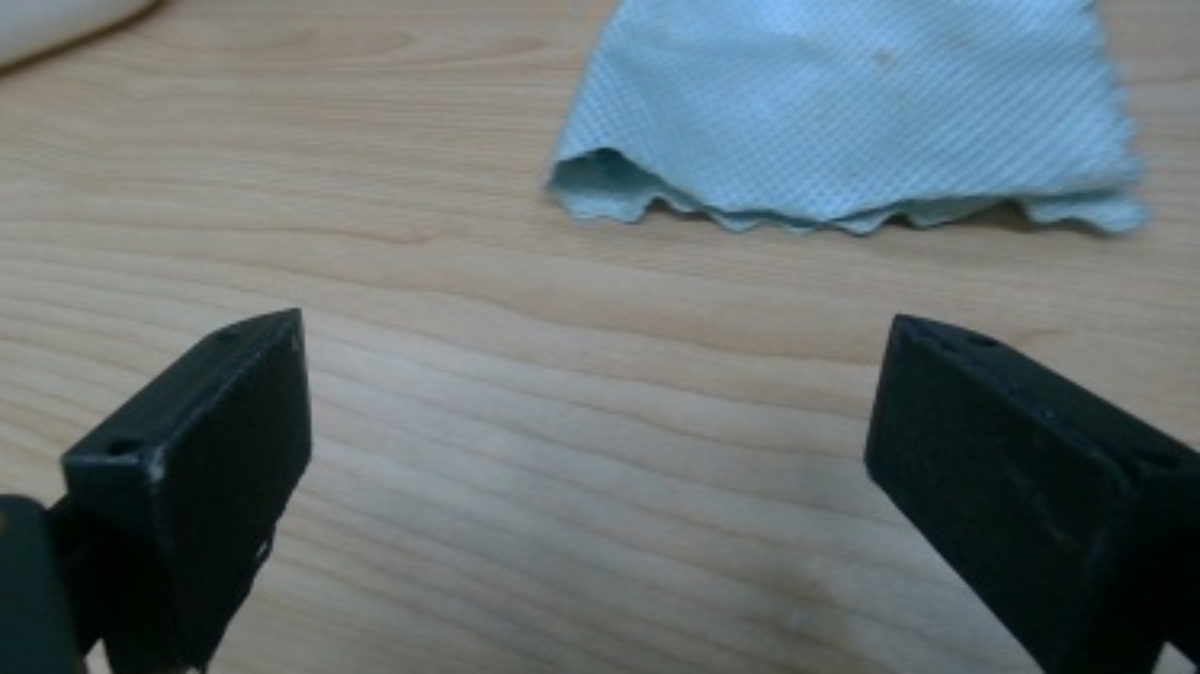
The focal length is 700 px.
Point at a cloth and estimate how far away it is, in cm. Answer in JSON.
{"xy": [848, 78], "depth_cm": 18.5}
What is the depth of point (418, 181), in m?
0.195
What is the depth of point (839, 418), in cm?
13.1
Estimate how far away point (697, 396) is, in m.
0.138
